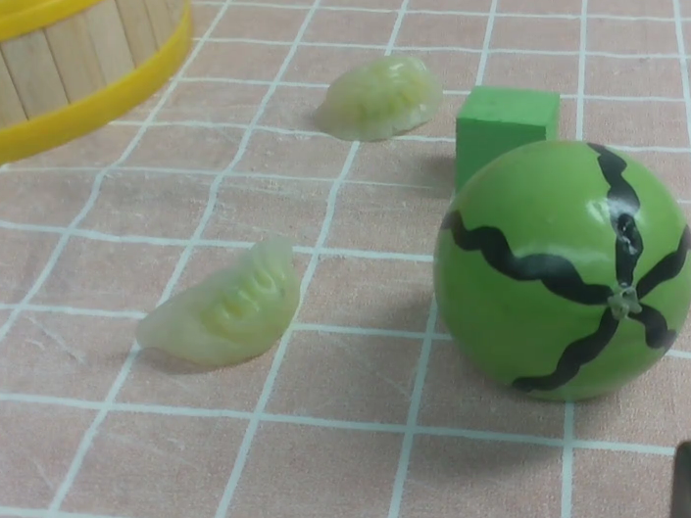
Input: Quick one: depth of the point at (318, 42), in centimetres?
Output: about 46.2 cm
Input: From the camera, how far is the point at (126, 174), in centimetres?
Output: about 39.5 cm
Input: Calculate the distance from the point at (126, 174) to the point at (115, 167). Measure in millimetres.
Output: about 8 mm
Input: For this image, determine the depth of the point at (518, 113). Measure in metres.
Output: about 0.333 m
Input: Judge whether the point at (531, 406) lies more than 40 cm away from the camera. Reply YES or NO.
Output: NO
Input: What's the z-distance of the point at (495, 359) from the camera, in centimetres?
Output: about 25.4 cm
